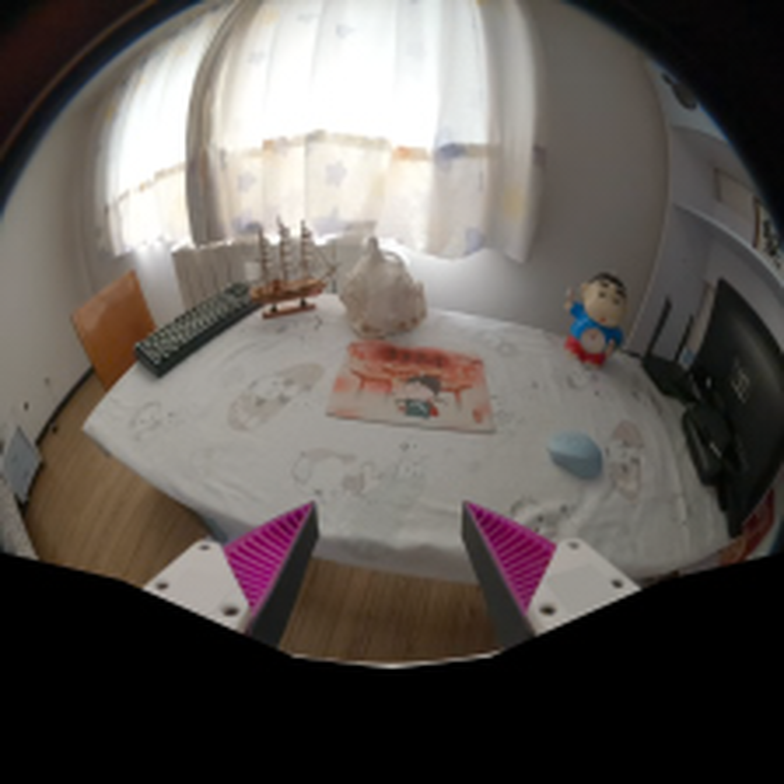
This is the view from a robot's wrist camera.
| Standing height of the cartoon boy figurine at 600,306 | 7.8 inches |
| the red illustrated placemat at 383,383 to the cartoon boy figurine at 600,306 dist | 18.9 inches |
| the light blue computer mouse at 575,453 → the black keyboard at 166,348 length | 30.2 inches |
